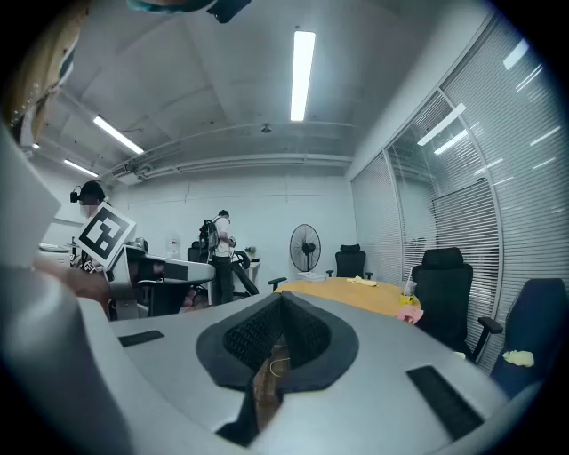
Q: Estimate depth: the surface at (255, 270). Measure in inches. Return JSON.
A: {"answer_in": 100.6}
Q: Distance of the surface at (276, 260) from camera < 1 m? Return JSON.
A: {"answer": false}
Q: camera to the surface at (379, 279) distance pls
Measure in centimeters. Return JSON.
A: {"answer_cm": 163.2}
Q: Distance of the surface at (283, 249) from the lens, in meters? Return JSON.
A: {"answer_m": 2.633}
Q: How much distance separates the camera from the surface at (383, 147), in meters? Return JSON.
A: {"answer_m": 1.468}
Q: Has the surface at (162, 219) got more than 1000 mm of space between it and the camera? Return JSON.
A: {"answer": true}
